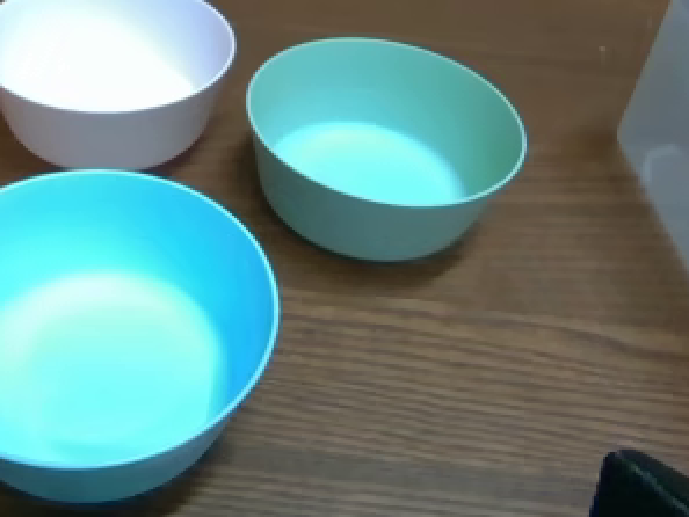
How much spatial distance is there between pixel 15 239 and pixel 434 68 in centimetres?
21.3

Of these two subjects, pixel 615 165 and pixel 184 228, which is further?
pixel 615 165

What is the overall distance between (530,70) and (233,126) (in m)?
0.194

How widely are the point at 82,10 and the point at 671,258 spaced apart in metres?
0.308

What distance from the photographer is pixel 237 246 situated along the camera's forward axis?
261mm

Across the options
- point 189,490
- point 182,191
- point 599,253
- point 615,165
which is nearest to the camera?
point 189,490

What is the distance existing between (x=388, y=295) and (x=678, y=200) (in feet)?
0.476

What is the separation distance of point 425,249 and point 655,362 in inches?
3.87

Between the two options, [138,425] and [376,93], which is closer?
[138,425]

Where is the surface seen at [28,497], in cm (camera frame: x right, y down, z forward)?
(-9.9, 7.5, 22.9)

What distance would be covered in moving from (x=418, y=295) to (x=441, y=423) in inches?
2.36

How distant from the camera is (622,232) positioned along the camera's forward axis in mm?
373

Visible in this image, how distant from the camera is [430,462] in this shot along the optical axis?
0.882 feet

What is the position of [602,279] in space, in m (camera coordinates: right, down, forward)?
(0.110, 0.008, 0.349)

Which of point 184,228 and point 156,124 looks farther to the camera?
point 156,124

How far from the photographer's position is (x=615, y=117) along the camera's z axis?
44.6 centimetres

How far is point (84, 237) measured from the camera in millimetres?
279

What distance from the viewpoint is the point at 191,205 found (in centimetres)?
26.9

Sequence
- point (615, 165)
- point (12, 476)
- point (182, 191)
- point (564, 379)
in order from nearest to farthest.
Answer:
1. point (12, 476)
2. point (182, 191)
3. point (564, 379)
4. point (615, 165)

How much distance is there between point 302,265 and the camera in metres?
0.321

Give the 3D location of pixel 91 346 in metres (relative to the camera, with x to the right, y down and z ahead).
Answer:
(-0.093, 0.033, 0.270)

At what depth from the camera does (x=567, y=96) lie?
17.79 inches

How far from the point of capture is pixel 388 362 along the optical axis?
294mm
